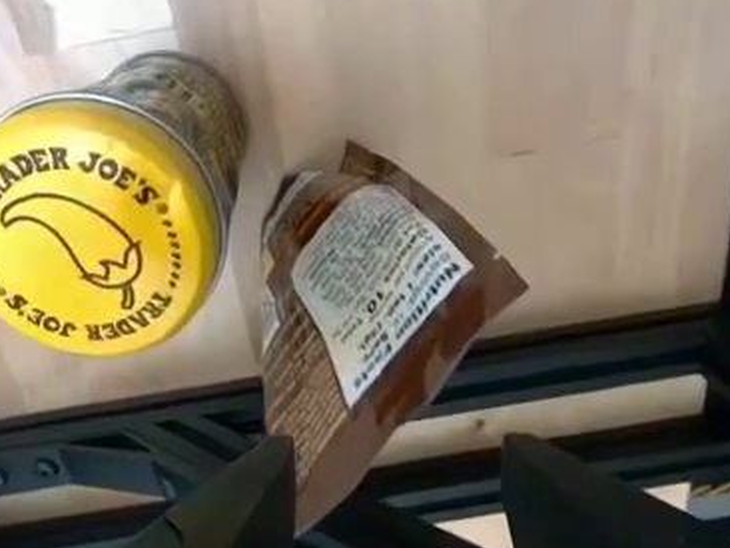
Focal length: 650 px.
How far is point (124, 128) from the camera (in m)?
0.111
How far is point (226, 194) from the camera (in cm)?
14.4
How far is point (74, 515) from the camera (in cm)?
26.9
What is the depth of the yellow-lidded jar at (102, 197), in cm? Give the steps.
Physical span ≈ 4.7 cm
Edge pixels: (60, 95), (162, 339)
Apparent span = √((162 - 60)² + (339 - 95)²) = 264 px
Depth = focal length × physical span / apparent span = 650 × 4.7 / 264 = 11.6 cm
